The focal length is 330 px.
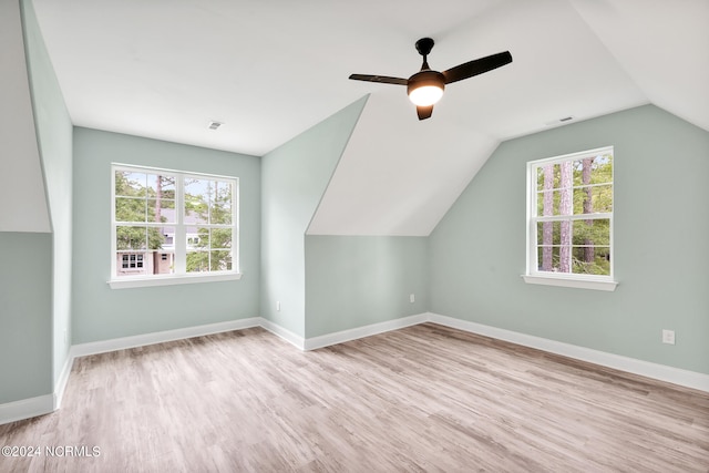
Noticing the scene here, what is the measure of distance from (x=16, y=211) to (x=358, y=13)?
8.72 ft

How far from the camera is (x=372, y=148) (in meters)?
3.43

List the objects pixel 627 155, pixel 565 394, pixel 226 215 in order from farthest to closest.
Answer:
pixel 226 215 → pixel 627 155 → pixel 565 394

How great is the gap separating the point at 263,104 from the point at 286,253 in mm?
1877

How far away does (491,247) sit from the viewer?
4.44m

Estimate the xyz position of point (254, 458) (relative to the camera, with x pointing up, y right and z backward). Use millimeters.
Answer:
(-1343, -608, -2016)

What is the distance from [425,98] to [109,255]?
154 inches

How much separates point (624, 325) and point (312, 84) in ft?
12.3

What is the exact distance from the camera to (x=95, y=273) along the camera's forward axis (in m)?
3.80

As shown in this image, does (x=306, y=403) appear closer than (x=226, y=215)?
Yes

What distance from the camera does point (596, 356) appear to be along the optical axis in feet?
11.4

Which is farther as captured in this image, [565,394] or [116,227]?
[116,227]

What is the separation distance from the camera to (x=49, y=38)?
6.88ft

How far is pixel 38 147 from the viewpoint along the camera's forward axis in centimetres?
210

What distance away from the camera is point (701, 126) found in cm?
280

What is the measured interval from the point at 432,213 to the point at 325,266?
1.83 metres

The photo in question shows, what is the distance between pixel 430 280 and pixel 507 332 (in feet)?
4.51

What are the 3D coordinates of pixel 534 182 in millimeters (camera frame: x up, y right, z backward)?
(672, 2227, -4113)

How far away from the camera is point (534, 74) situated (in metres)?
2.59

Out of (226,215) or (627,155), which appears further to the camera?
(226,215)

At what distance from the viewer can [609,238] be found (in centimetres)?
347

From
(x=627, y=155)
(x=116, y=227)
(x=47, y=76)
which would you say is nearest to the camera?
(x=47, y=76)

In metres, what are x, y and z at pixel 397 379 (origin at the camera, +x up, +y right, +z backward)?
(-1.35, 0.40, -3.14)
